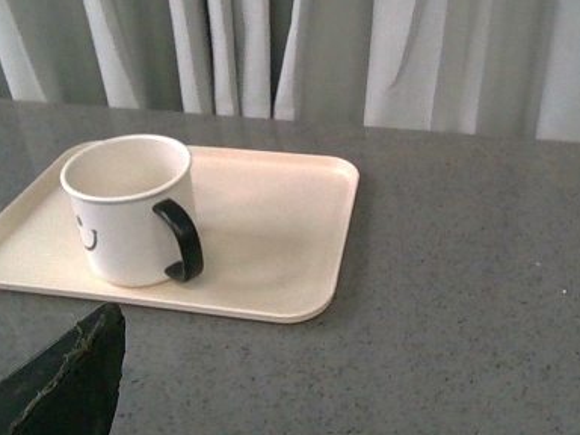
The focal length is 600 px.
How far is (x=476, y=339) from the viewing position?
41.3 centimetres

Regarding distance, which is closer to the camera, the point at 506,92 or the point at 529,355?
the point at 529,355

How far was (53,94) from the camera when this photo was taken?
0.77m

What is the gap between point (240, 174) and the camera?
0.60 meters

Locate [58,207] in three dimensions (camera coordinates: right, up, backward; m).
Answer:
(-0.213, 0.010, -0.567)

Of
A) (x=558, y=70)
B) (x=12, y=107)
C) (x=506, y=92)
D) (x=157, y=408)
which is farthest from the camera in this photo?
(x=12, y=107)

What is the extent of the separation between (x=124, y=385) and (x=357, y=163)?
1.057 feet

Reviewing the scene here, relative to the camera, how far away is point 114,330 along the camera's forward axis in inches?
3.79

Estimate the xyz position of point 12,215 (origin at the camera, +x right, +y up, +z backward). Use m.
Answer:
(-0.246, 0.003, -0.549)

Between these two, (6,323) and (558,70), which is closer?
(6,323)

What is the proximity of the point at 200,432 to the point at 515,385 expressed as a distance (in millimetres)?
198

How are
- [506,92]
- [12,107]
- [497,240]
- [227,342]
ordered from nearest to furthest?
[227,342]
[497,240]
[506,92]
[12,107]

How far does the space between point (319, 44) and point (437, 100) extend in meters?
0.14

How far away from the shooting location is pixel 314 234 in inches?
20.39

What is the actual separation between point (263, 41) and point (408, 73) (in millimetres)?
161

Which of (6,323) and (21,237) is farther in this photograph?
(21,237)

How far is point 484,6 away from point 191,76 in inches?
13.11

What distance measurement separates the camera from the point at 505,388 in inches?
14.85

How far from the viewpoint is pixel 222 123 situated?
70.4 centimetres

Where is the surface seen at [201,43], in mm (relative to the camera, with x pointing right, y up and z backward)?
(-99, 198, -677)

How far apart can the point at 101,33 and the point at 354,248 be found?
15.97 inches

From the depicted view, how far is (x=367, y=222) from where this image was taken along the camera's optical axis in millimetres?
529

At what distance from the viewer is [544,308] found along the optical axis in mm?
432
